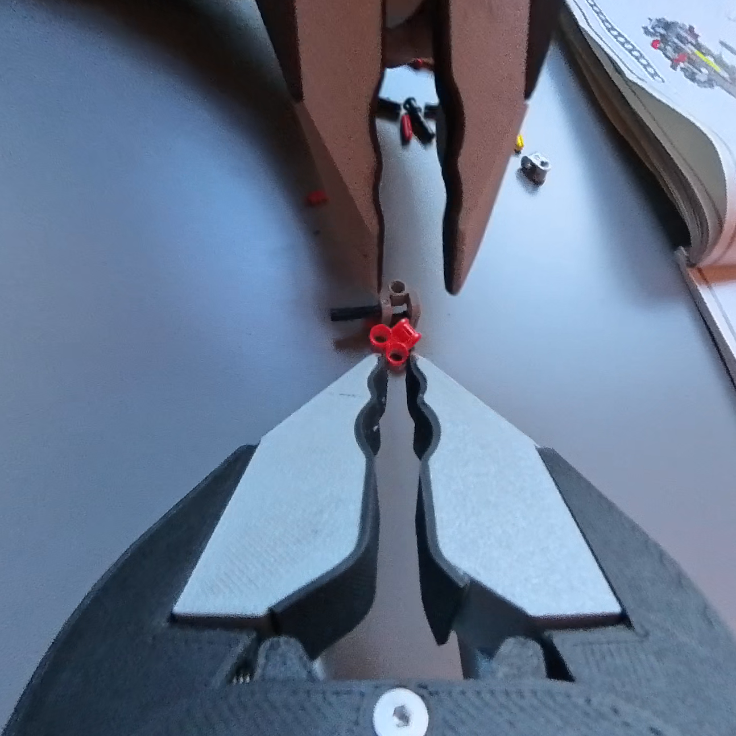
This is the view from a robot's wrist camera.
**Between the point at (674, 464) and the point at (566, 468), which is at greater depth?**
The point at (674, 464).

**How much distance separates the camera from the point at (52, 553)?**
0.151 meters.

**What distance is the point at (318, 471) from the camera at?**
0.089 meters.

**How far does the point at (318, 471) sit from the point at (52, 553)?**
0.117 meters.

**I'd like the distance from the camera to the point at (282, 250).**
0.209 meters.

